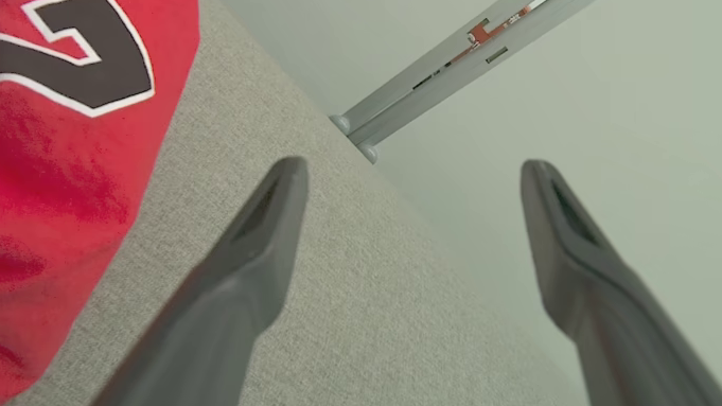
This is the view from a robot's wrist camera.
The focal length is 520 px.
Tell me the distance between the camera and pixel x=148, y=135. 182 mm
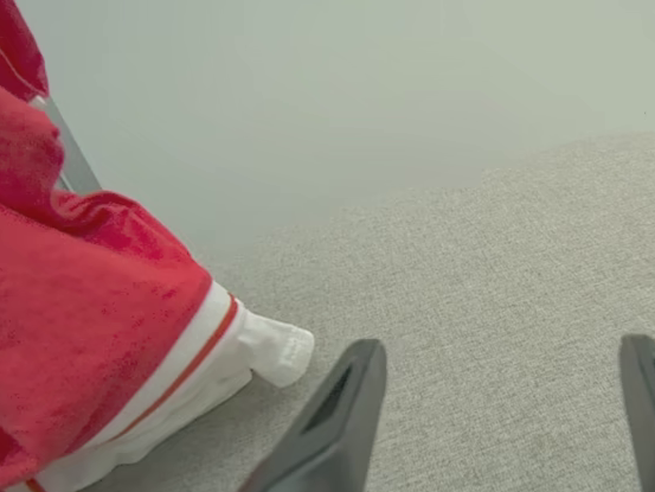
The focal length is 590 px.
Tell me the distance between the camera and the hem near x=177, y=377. 227 mm
